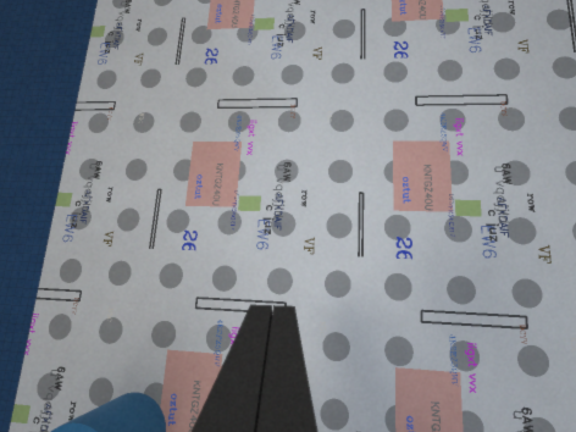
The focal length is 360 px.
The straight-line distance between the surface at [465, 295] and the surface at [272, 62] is 0.22m.
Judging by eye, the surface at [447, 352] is 0.23m from the camera.
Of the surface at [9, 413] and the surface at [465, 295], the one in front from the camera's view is the surface at [465, 295].
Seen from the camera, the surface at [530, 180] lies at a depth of 0.24m.
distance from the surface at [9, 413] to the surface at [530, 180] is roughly 1.22m
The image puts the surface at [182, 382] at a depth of 0.25m.
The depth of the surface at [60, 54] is 1.13m.
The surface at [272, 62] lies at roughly 0.29m from the camera.
